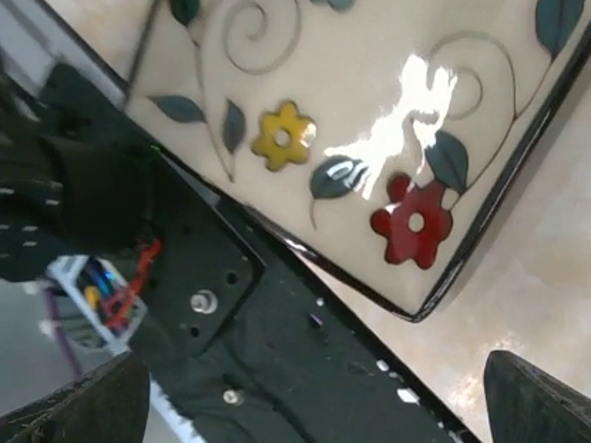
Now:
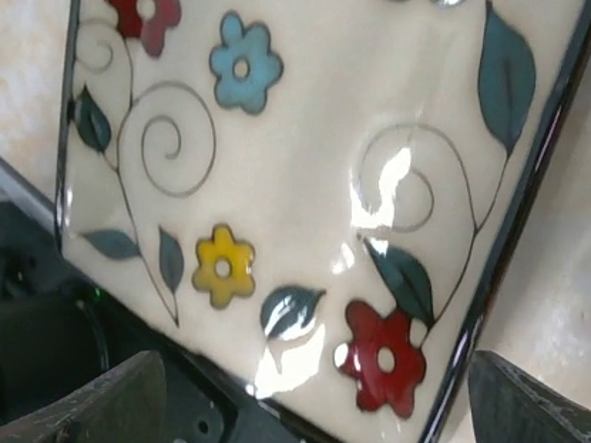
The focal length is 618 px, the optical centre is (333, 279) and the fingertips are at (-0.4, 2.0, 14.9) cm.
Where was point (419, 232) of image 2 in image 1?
[465, 119]
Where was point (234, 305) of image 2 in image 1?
[287, 169]
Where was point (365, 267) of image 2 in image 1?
[412, 146]
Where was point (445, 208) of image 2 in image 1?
[491, 101]
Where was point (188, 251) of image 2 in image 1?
[252, 121]
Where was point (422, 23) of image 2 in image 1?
out of view
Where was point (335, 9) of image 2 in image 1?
out of view
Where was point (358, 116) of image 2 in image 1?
[431, 22]
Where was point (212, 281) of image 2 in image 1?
[270, 148]
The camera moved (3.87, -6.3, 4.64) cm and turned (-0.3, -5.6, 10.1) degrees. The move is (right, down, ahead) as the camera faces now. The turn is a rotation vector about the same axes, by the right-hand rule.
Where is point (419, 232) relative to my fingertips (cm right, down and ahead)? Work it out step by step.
Match in image 1: (465, 119)
Lens distortion: small
With the camera's turn undone = (465, 119) rotated by (0.3, 5.6, -10.1) degrees = (498, 85)
Disparity in y = 85 - 232 = -147 px
Pixels from centre = 85 - 279 = -194 px
Depth = (focal length · move down - pixels from centre · move ahead) / disparity = (618 · (-6.3) - (-194) · 4.64) / (-147) = (-3893.4 - (-900.16)) / (-147) = -2993.24 / (-147) = 20.4 cm
Right of the camera = (x - centre x) · depth / focal length = (419 - 333) · 20.4 / 618 = 2.8 cm
Down from the camera = (y - centre y) · depth / focal length = (232 - 279) · 20.4 / 618 = -1.6 cm
Offset = (right, down, depth) - fingertips = (2.8, -1.6, 20.4) - (-0.4, 2.0, 14.9) = (3.2, -3.6, 5.5) cm
Between the fingers? no
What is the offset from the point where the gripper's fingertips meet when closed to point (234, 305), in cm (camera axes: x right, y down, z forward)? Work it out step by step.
Match in image 1: (287, 169)
Lens distortion: small
With the camera's turn undone = (287, 169) rotated by (0.3, 5.6, -10.1) degrees = (328, 171)
Disparity in y = 171 - 305 = -134 px
Pixels from centre = 171 - 279 = -108 px
Depth = (focal length · move down - pixels from centre · move ahead) / disparity = (618 · (-6.3) - (-108) · 4.64) / (-134) = (-3893.4 - (-501.12)) / (-134) = -3392.28 / (-134) = 25.3 cm
Right of the camera = (x - centre x) · depth / focal length = (234 - 333) · 25.3 / 618 = -4.1 cm
Down from the camera = (y - centre y) · depth / focal length = (305 - 279) · 25.3 / 618 = 1.1 cm
Offset = (right, down, depth) - fingertips = (-4.1, 1.1, 25.3) - (-0.4, 2.0, 14.9) = (-3.7, -0.9, 10.4) cm
Between the fingers? no
